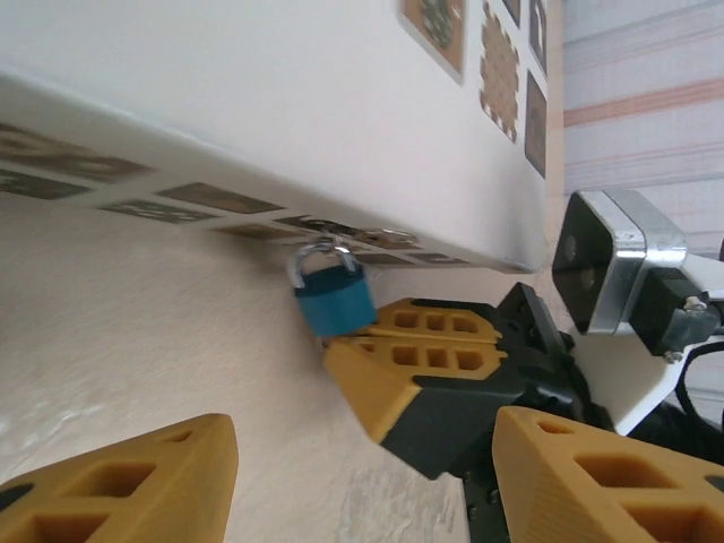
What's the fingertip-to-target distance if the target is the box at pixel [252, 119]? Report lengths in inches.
Around 2.6 inches, I'd say.
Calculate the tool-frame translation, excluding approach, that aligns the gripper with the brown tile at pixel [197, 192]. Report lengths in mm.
The alignment correction needed for the brown tile at pixel [197, 192] in the gripper's frame is 36 millimetres left and 45 millimetres up.
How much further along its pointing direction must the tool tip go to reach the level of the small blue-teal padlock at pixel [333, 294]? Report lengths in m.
0.059 metres or so.
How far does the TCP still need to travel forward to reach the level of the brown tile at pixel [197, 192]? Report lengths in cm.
About 2.3 centimetres, forward only.
